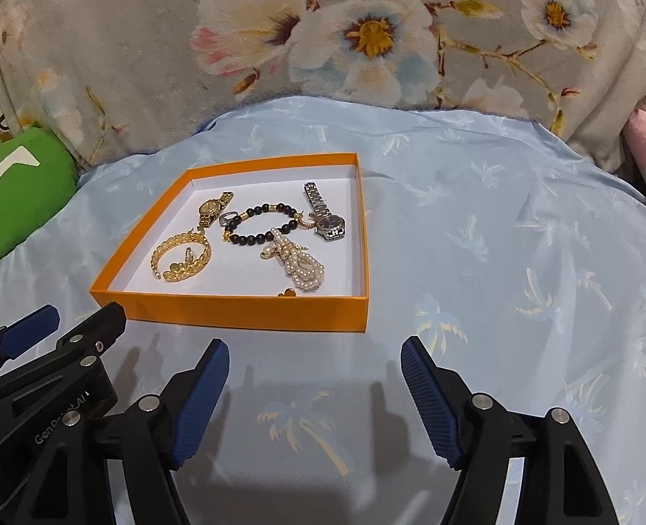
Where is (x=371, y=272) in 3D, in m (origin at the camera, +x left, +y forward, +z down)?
(-0.035, 0.209, 0.007)

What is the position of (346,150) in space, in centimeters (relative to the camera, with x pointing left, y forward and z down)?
(-2.8, 32.5, -13.0)

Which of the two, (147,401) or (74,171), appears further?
(74,171)

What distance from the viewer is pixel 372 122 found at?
0.355 m

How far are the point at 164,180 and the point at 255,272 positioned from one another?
246mm

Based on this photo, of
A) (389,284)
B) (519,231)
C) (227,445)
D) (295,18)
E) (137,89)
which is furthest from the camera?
(137,89)

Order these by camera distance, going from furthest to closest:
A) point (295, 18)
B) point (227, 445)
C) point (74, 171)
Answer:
point (74, 171), point (295, 18), point (227, 445)

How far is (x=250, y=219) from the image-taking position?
0.276m

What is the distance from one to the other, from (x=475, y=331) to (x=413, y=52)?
38.0cm

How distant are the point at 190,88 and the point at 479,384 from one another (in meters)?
0.515

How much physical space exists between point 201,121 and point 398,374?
478 mm

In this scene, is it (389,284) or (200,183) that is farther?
(200,183)

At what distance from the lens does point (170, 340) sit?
173 mm

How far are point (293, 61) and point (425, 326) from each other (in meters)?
0.392

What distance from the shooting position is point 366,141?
327mm

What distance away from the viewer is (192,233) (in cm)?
25.4

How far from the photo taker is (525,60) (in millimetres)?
287

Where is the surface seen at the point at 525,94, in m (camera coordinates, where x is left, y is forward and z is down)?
(-0.328, 0.332, -0.274)

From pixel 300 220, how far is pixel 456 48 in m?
0.350

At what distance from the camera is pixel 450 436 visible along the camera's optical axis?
0.063 m

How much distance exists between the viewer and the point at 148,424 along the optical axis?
0.058m

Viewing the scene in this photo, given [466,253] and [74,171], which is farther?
[74,171]

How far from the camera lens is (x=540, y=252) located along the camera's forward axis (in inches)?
7.82
